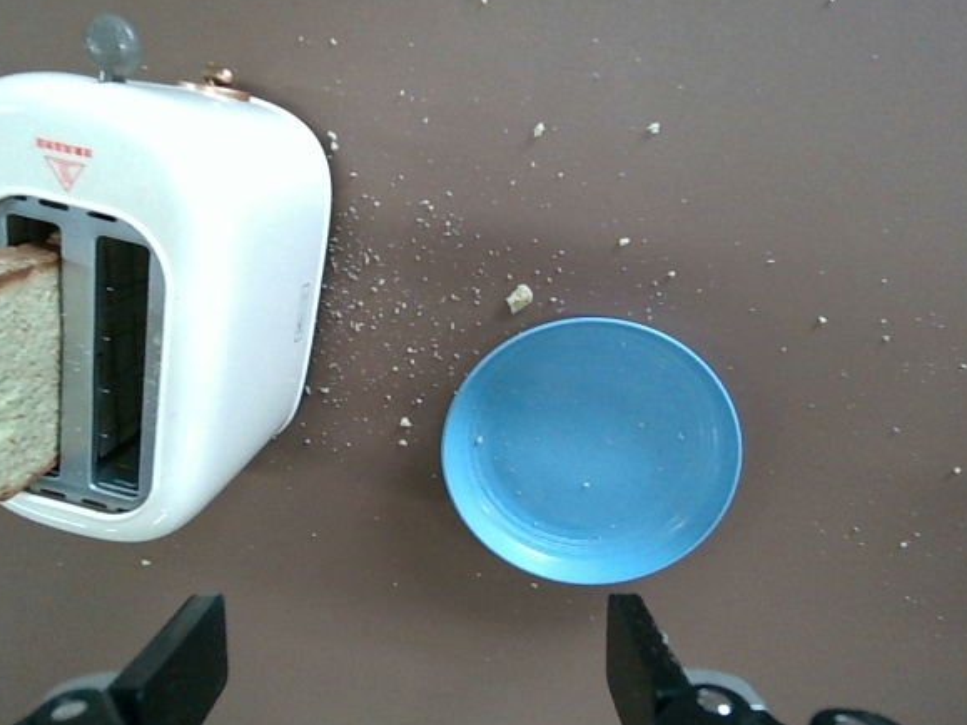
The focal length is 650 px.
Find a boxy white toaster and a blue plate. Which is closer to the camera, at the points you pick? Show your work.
Boxy white toaster: pixel (184, 196), depth ≈ 26.6 cm
Blue plate: pixel (593, 448), depth ≈ 44.8 cm
Depths: 26.6 < 44.8
Answer: boxy white toaster
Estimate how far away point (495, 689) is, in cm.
53.4
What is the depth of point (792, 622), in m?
0.483
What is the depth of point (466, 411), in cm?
43.9
